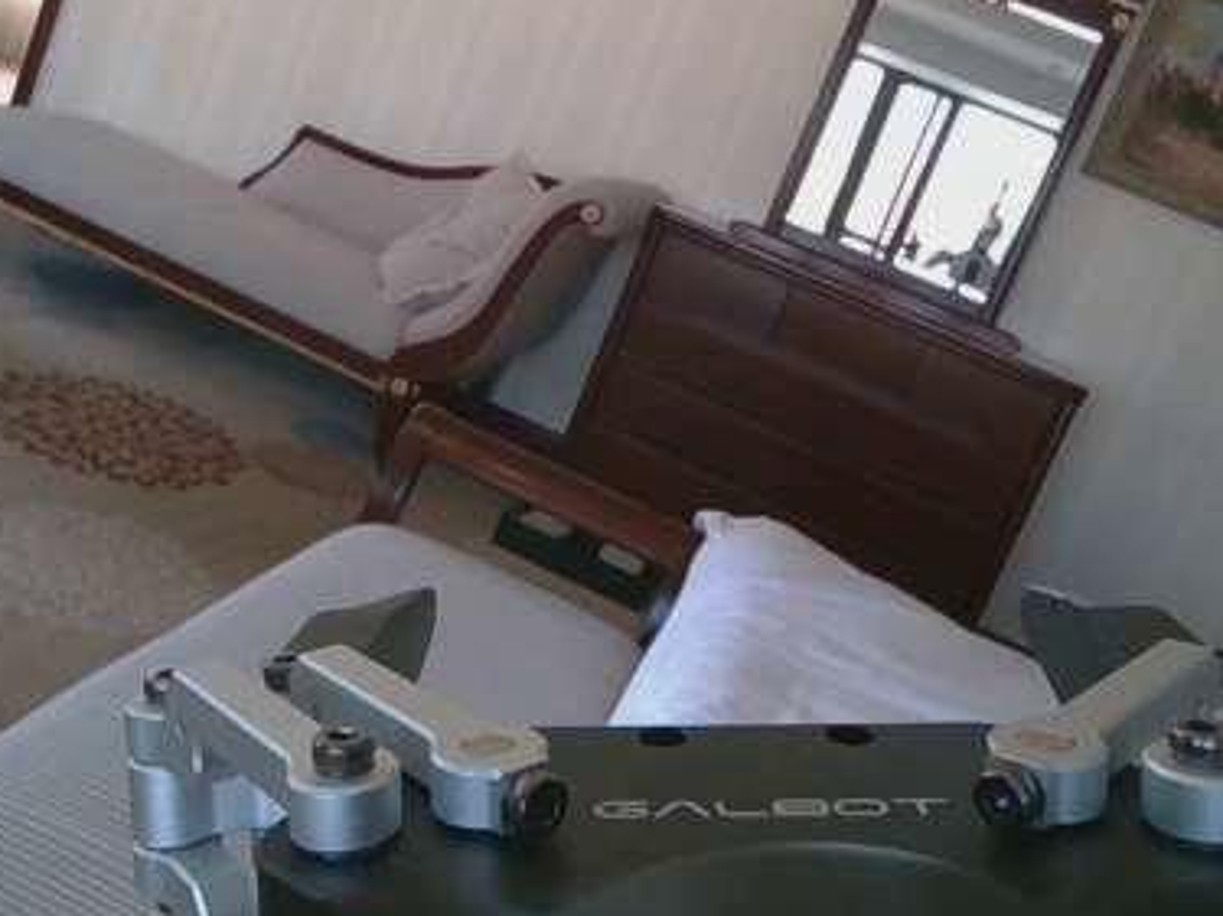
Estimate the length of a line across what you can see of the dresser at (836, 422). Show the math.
Actual span: about 113.8 cm
Endpoints: (610, 327), (1027, 503)
Span in the image = sqrt((1027 - 610)^2 + (503 - 327)^2) = 453 px
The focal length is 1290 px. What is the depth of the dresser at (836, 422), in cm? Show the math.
Depth = focal length * actual span / span in the image = 1290 * 113.8 / 453 = 324.1 cm
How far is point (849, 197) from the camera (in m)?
3.630
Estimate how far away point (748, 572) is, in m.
1.650
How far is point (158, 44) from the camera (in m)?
4.007
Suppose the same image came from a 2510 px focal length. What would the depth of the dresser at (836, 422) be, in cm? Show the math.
Depth = focal length * actual span / span in the image = 2510 * 113.8 / 453 = 630.5 cm
